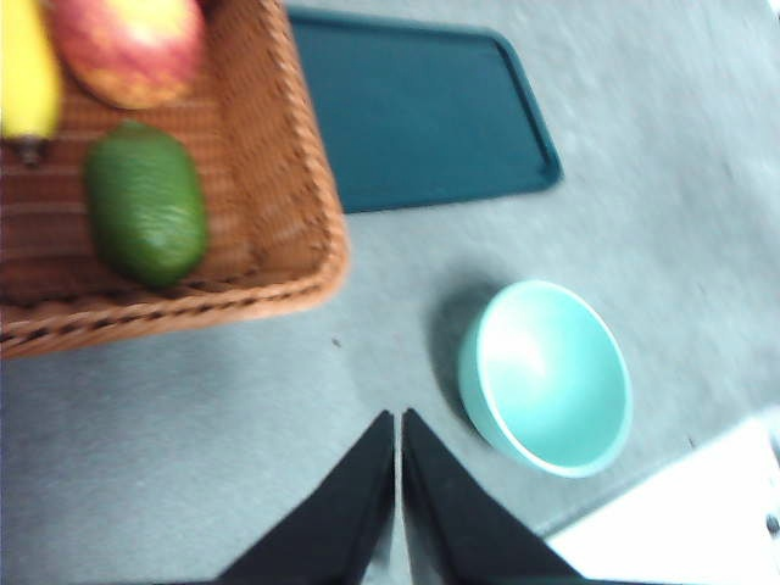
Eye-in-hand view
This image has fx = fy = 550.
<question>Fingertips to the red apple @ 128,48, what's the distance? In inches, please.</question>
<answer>Measured at the fingertips, my distance to the red apple @ 128,48 is 9.8 in.</answer>
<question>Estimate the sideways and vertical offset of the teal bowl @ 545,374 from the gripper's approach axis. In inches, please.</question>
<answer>In the gripper frame, pointing the fingers straight at the teal bowl @ 545,374 calls for a shift of 4.2 in right and 5.1 in down.</answer>
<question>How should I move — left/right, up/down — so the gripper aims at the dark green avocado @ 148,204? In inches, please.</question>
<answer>Pointing the fingers straight at the dark green avocado @ 148,204 calls for a shift of 4.5 in left and 0.8 in up.</answer>
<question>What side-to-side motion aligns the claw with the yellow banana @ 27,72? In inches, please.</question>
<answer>Lining my fingers up with the yellow banana @ 27,72 takes a sideways move of 6.9 in left.</answer>
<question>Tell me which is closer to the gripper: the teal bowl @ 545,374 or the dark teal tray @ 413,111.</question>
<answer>Of the teal bowl @ 545,374 and the dark teal tray @ 413,111, the one the claw is nearest to is the teal bowl.</answer>
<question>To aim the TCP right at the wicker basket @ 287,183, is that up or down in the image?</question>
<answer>To face the wicker basket @ 287,183 head-on, the arm should shift in its camera frame up.</answer>
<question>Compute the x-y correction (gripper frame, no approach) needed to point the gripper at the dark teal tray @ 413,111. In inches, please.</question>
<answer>To center the dark teal tray @ 413,111 on the tool axis, the gripper moves 0.4 in right and 2.1 in up.</answer>
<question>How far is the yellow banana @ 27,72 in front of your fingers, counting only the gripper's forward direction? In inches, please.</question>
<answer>The forward distance from the fingertips along the approach axis to the yellow banana @ 27,72 is 6.8 in.</answer>
